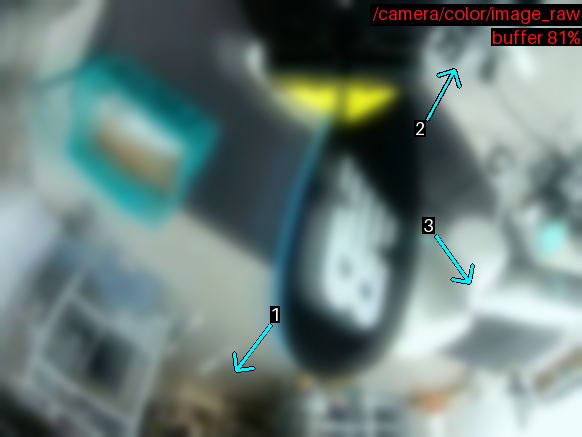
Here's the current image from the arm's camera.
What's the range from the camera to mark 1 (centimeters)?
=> Its depth is about 333.2 centimeters.
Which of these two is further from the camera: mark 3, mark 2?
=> Mark 2 is deeper.
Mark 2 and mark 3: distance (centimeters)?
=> 117.4 centimeters or so.
